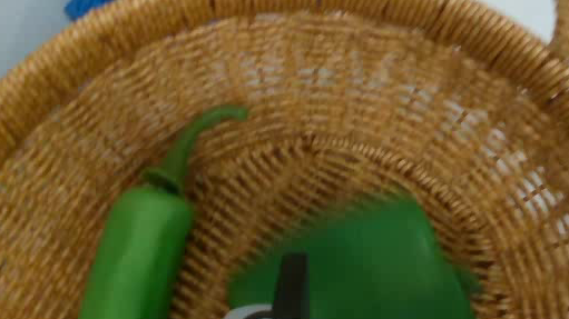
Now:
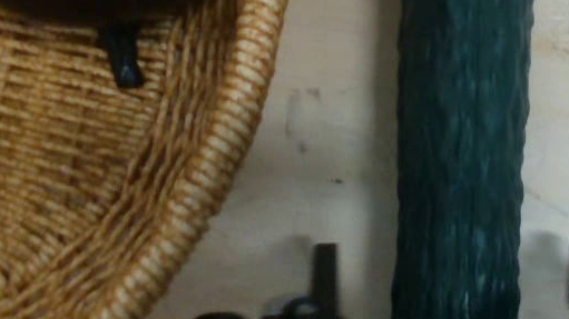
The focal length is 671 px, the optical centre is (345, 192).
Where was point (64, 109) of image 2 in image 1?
out of view
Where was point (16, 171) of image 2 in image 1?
out of view
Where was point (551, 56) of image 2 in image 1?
out of view
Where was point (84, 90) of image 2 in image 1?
out of view
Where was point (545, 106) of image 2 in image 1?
out of view
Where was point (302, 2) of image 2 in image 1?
out of view
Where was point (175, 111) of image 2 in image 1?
out of view
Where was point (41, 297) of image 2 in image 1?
out of view
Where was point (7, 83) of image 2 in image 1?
out of view
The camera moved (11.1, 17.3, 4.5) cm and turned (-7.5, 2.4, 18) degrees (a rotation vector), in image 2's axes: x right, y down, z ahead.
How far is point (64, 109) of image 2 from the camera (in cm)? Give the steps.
In image 1: out of view, so can't triangulate
Depth ~ 21.7 cm
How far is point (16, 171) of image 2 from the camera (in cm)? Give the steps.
In image 1: out of view, so can't triangulate
Depth ~ 21.5 cm
